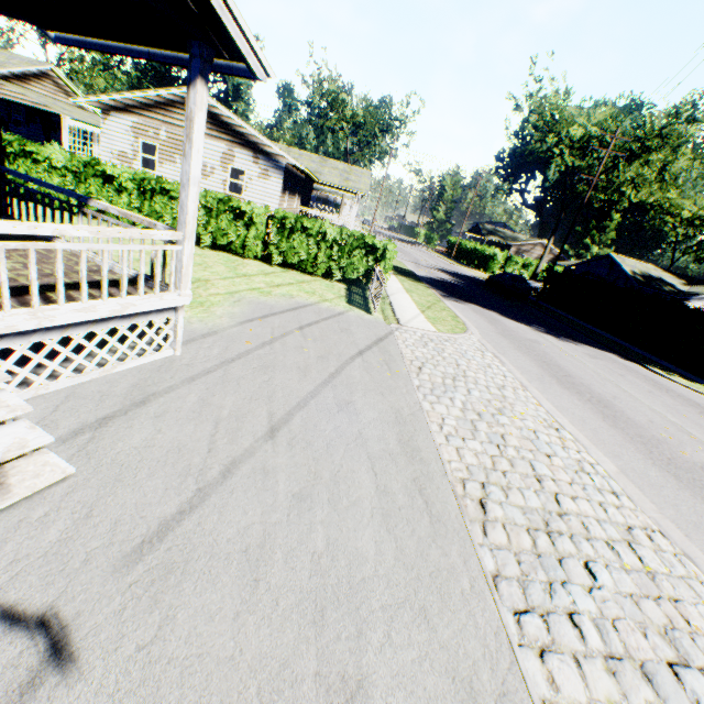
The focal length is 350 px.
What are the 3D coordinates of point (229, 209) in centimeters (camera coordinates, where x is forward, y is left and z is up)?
(1391, 485, 563)

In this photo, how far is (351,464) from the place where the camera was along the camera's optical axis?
472cm

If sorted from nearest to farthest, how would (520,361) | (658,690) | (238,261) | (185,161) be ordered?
(658,690), (185,161), (520,361), (238,261)

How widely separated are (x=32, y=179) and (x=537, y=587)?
10.1 meters

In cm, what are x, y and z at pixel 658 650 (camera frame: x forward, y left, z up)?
(333, -290, -283)

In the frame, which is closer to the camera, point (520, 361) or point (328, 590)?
point (328, 590)

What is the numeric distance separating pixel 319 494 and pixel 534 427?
4.99 m

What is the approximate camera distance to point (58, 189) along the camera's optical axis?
250 inches

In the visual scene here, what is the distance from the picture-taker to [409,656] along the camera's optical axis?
2.81 metres

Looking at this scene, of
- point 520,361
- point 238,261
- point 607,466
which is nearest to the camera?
point 607,466

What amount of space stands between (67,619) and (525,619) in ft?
12.4

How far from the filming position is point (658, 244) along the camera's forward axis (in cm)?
7606

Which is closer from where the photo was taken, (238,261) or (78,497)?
(78,497)

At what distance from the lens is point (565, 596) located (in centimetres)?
365

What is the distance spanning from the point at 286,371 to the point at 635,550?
5774 millimetres

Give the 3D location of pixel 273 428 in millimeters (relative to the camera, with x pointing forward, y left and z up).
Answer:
(4996, 1116, -1085)

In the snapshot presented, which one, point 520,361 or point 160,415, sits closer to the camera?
point 160,415

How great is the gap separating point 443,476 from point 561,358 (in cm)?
1080

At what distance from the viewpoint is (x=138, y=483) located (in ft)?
11.8

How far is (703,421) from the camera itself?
10.6 metres

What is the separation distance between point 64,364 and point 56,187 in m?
3.57

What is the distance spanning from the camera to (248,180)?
2075 cm

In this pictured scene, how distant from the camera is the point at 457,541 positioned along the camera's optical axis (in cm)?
399
